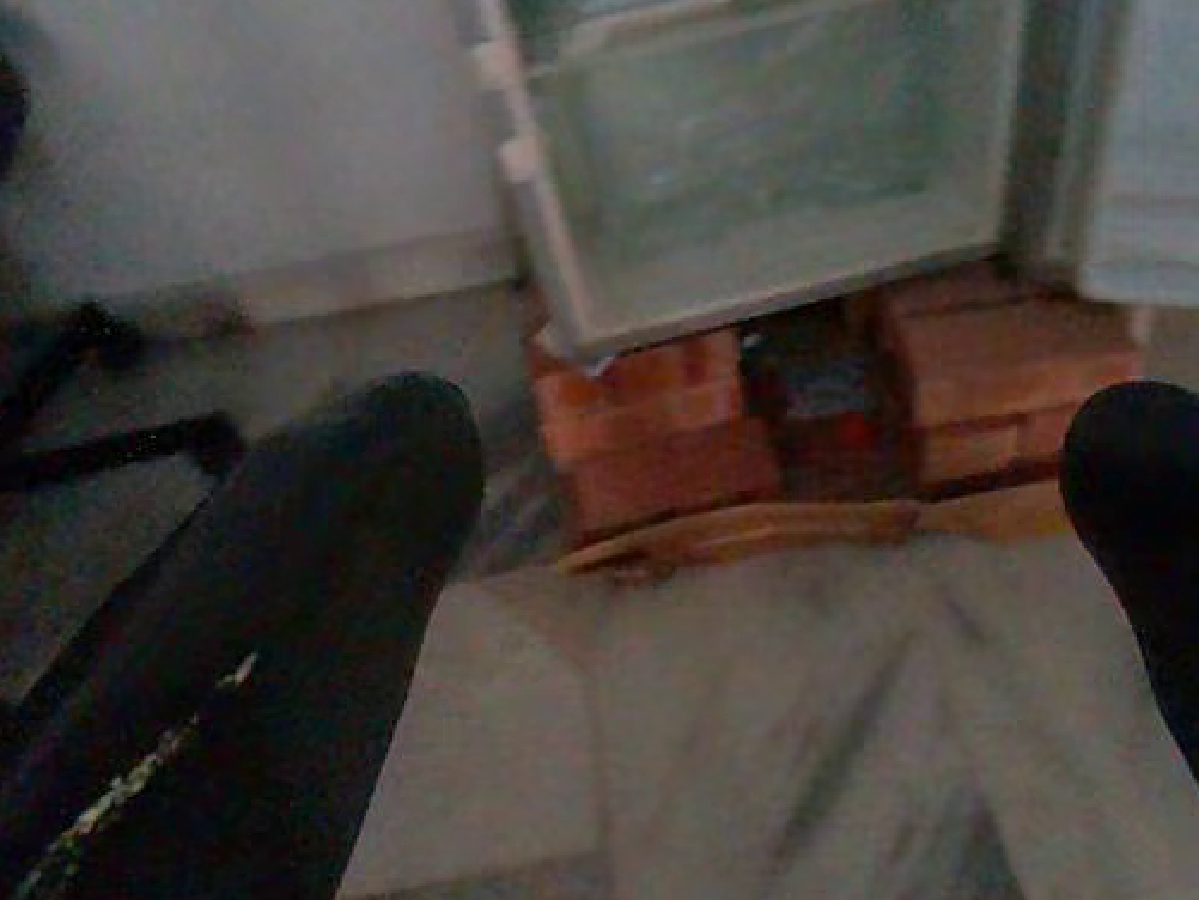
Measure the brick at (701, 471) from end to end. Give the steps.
Actual size ≈ 21.6 cm
Endpoints: (567, 502), (775, 454)
Size in pixels = √((775 - 567)² + (502 - 454)²) = 213 px
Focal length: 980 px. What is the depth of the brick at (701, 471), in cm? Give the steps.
Depth = focal length × actual size / size in pixels = 980 × 21.6 / 213 = 99.4 cm
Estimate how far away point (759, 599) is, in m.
0.960
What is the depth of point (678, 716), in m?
0.891
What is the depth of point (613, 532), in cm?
96.8
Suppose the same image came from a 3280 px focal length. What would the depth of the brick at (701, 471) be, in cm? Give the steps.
Depth = focal length × actual size / size in pixels = 3280 × 21.6 / 213 = 332.6 cm
